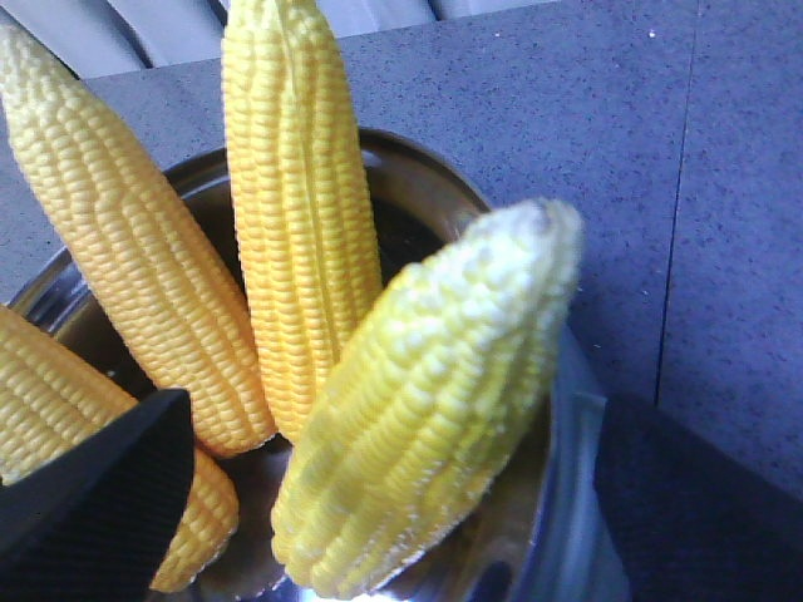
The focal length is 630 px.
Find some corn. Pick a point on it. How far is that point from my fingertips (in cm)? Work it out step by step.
Where the fingertips would meet: at (401, 437), depth ≈ 12.0 cm
Corn: at (299, 188), depth ≈ 19.5 cm
Forward = object depth − fingertip depth = 19.5 − 12.0 = 7.5 cm
Right of the fingertips ≈ -3.2 cm
Down from the fingertips ≈ -5.9 cm
Distance = √(forward² + right² + down²) = √(7.5² + (-3.2)² + (-5.9)²) = 10.1 cm
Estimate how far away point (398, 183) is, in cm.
22.3
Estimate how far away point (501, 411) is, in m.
0.12
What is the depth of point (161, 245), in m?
0.23
